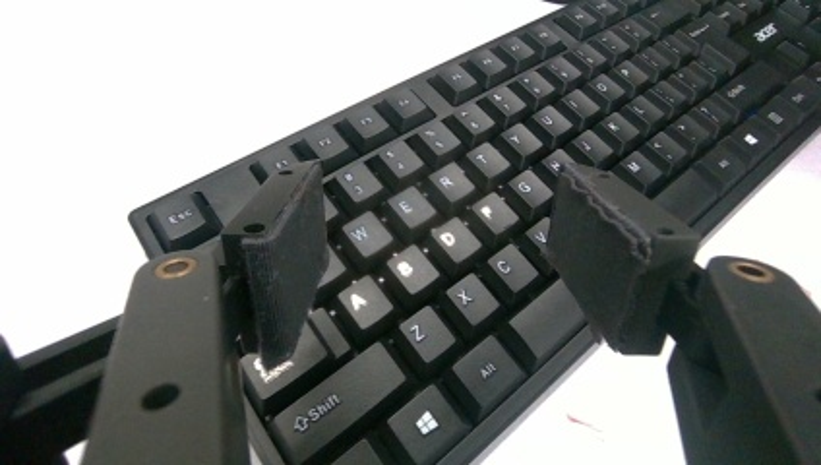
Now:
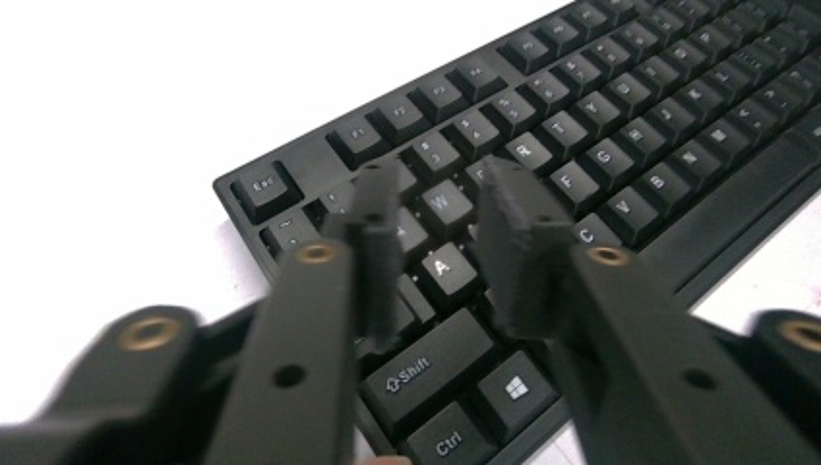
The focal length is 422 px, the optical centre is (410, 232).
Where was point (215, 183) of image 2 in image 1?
[131, 214]
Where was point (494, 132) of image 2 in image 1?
[419, 163]
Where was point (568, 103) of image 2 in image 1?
[493, 134]
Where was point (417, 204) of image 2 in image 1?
[338, 236]
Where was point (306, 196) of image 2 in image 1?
[226, 229]
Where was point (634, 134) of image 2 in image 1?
[554, 166]
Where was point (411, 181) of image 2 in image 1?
[333, 212]
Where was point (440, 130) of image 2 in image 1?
[365, 161]
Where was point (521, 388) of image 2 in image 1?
[432, 423]
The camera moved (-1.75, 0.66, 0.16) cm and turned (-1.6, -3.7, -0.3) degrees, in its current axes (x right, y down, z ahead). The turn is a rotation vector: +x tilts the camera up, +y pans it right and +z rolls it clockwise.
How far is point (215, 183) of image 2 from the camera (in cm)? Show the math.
In image 1: (131, 214)
Lens distortion: small
Corrected for the turn = (131, 214) rotated by (1.6, 3.7, 0.3) degrees = (168, 202)
Parallax in x = 168 − 215 = -47 px
Pixels from centre = 168 − 410 = -242 px
Depth = (focal length × move right − pixels from centre × move ahead) / parallax = (422 × (-1.75) − (-242) × 0.16) / (-47) = (-738.5 − (-38.72)) / (-47) = -699.78 / (-47) = 14.9 cm
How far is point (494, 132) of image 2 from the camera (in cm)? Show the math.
In image 1: (419, 163)
Lens distortion: small
Corrected for the turn = (419, 163) rotated by (1.6, 3.7, 0.3) degrees = (447, 151)
Parallax in x = 447 − 494 = -47 px
Pixels from centre = 447 − 410 = 37 px
Depth = (focal length × move right − pixels from centre × move ahead) / parallax = (422 × (-1.75) − 37 × 0.16) / (-47) = (-738.5 − 5.92) / (-47) = -744.42 / (-47) = 15.8 cm
